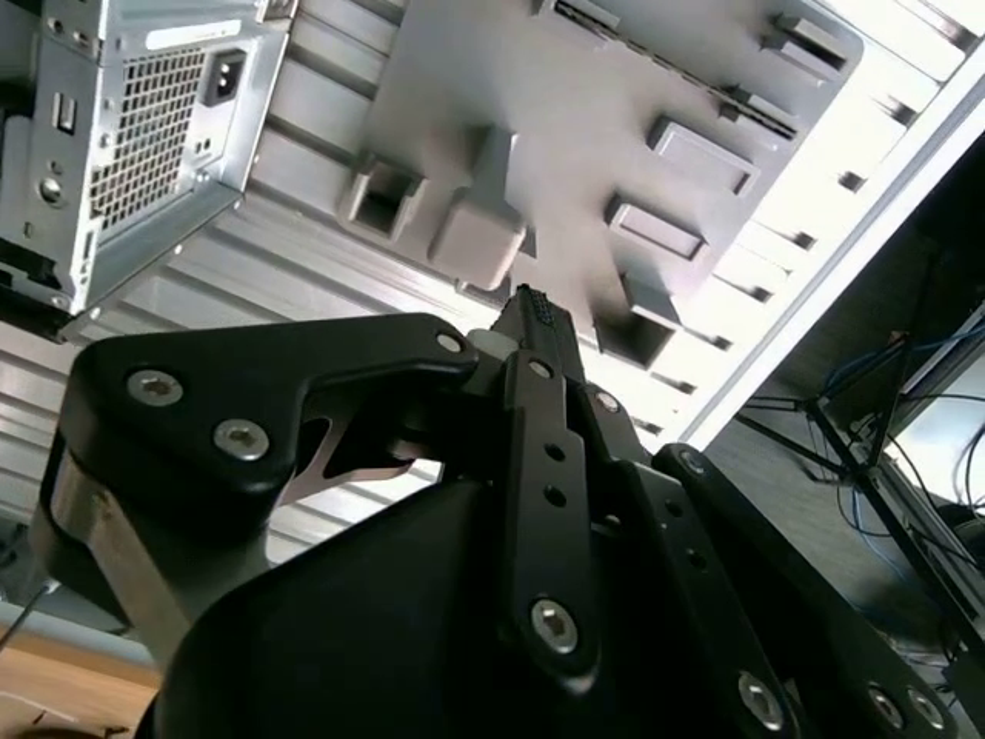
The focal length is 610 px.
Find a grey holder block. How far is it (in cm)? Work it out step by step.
Location: (480, 237)
Opposite edges: (456, 193), (525, 225)
Apparent size = √((525 − 456)² + (225 − 193)²) = 76 px
Actual size ≈ 2.6 cm
Depth = focal length × actual size / apparent size = 610 × 2.6 / 76 = 20.9 cm
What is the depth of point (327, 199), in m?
0.359
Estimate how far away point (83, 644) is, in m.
0.778
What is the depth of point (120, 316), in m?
0.406
